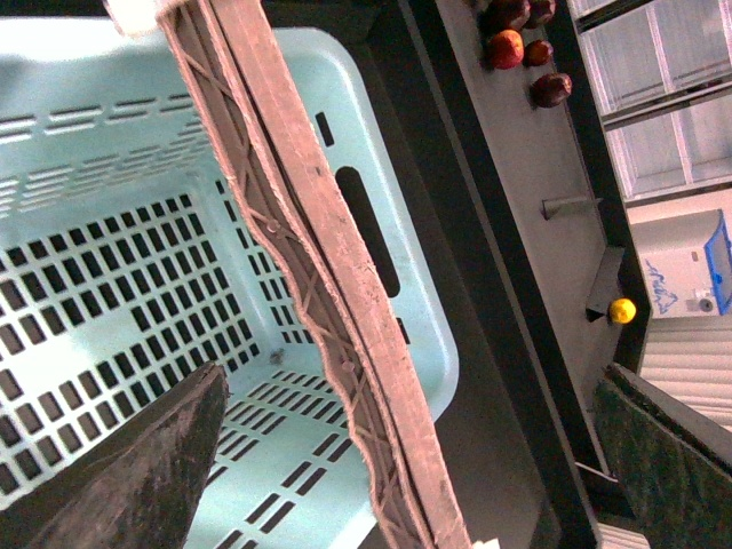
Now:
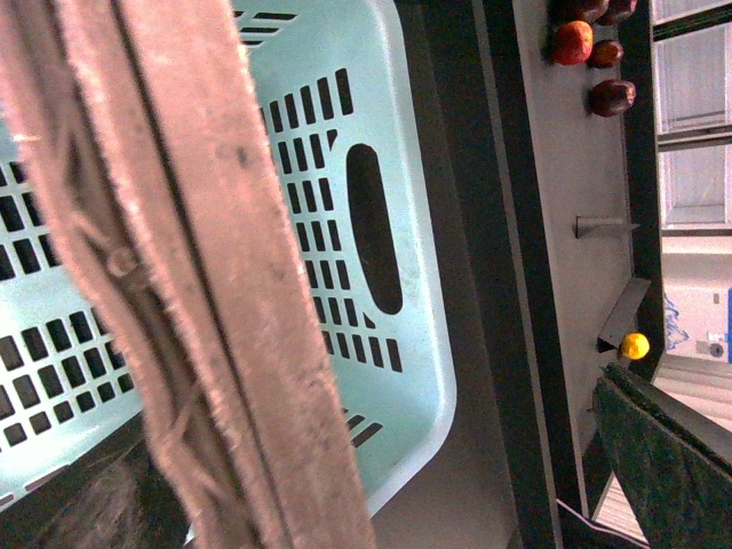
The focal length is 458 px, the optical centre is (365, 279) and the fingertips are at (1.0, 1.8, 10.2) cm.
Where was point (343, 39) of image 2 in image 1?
[317, 90]
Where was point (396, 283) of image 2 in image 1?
[392, 270]
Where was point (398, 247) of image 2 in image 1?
[388, 241]
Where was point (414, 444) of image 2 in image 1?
[431, 395]
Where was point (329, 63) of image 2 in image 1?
[309, 109]
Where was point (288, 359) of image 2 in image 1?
[353, 259]
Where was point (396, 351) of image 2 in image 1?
[403, 327]
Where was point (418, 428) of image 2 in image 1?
[432, 383]
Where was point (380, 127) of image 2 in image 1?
[357, 150]
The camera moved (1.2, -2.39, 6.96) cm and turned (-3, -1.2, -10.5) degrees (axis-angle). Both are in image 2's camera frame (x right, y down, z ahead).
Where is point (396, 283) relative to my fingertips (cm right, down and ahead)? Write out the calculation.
In image 1: (392, 270)
Lens distortion: small
Without the rotation = (392, 270) rotated by (3, 1.2, 10.5) degrees = (405, 252)
Shift in y = 252 - 283 = -31 px
Pixels from centre = 252 - 279 = -27 px
Depth = (focal length * move down - pixels from centre * move ahead) / shift = (458 * (-2.39) - (-27) * 6.96) / (-31) = (-1094.62 - (-187.92)) / (-31) = -906.7 / (-31) = 29.2 cm
Right of the camera = (x - centre x) * depth / focal length = (396 - 365) * 29.2 / 458 = 2.0 cm
Down from the camera = (y - centre y) * depth / focal length = (283 - 279) * 29.2 / 458 = 0.3 cm
From the fingertips = (right, down, depth) - fingertips = (2.0, 0.3, 29.2) - (1.0, 1.8, 10.2) = (1.0, -1.5, 19.0) cm
Between the fingers? no
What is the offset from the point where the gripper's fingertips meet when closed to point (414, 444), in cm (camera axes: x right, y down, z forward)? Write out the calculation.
In image 1: (431, 395)
Lens distortion: small
Without the rotation = (431, 395) rotated by (3, 1.2, 10.5) degrees = (420, 381)
Shift in y = 381 - 444 = -63 px
Pixels from centre = 381 - 279 = 102 px
Depth = (focal length * move down - pixels from centre * move ahead) / shift = (458 * (-2.39) - 102 * 6.96) / (-63) = (-1094.62 - 709.92) / (-63) = -1804.54 / (-63) = 28.6 cm
Right of the camera = (x - centre x) * depth / focal length = (414 - 365) * 28.6 / 458 = 3.1 cm
Down from the camera = (y - centre y) * depth / focal length = (444 - 279) * 28.6 / 458 = 10.3 cm
From the fingertips = (right, down, depth) - fingertips = (3.1, 10.3, 28.6) - (1.0, 1.8, 10.2) = (2.1, 8.5, 18.4) cm
Between the fingers? no
